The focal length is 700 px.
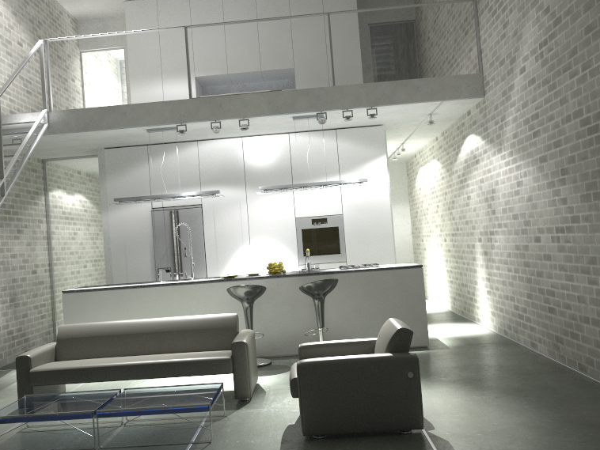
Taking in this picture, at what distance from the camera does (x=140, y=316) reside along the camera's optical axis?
8.48 m

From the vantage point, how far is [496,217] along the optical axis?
880 cm

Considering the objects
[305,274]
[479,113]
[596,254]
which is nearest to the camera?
[596,254]

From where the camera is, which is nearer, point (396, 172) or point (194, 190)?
point (194, 190)

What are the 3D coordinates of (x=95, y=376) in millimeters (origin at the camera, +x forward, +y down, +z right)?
(6072, 1332, -1792)

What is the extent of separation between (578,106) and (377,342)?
8.59 feet

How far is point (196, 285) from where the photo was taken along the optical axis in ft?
27.8

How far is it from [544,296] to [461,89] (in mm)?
2969

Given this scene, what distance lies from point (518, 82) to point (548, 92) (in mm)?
899

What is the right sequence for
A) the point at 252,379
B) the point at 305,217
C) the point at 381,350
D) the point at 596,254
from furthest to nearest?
the point at 305,217
the point at 252,379
the point at 596,254
the point at 381,350

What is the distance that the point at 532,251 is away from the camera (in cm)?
752

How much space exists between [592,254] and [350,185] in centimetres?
367

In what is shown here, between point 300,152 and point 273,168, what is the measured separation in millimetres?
462

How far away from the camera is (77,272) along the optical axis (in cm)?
1106

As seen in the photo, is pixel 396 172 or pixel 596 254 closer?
pixel 596 254

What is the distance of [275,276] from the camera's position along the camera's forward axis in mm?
8472

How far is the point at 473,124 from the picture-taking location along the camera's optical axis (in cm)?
957

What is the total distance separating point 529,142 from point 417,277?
2092 mm

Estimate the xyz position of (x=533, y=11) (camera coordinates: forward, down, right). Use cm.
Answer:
(690, -207, 225)

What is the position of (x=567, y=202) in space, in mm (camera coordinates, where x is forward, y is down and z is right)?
(6399, -198, 2386)

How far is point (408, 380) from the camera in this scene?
4.81 metres

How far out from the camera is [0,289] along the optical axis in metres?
9.23

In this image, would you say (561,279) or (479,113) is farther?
(479,113)
